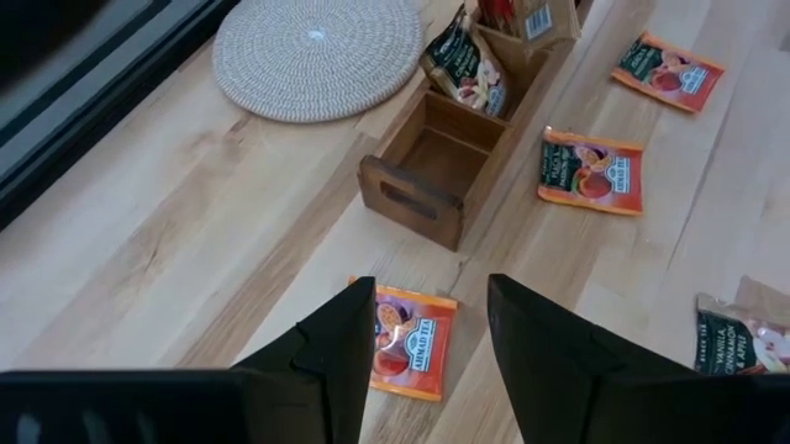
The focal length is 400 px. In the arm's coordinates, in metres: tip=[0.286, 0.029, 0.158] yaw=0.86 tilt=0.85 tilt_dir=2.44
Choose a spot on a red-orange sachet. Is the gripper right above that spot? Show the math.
Red-orange sachet: pixel (410, 349)
Going straight down, the gripper lands at: (415, 379)
Gap right in the image ≈ -0.003 m
Gap up in the image ≈ 0.017 m
Image right, in the arm's axes = (cos(yaw), sin(yaw)) = (cos(0.86), sin(0.86)) = (0.652, 0.758)
Image up, in the arm's axes = (-sin(yaw), cos(yaw)) = (-0.758, 0.652)
Move = gap right × image right + gap up × image up = -0.003 × (0.652, 0.758) + 0.017 × (-0.758, 0.652) = (-0.015, 0.009) m
Target = tip + move = (0.286, 0.029) + (-0.015, 0.009) = (0.271, 0.038) m
Distance to move = √((-0.015)² + 0.009²) = 0.017 m
Lined up (within 0.02 m)? 0.017 < 0.02, so yes
